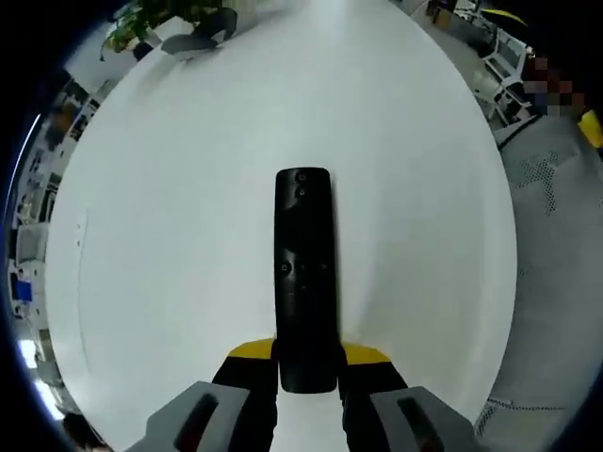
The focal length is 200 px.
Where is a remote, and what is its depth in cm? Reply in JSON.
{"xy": [303, 273], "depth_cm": 11.1}
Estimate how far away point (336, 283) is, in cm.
13.6
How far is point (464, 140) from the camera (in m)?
0.150
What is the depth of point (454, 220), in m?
0.138
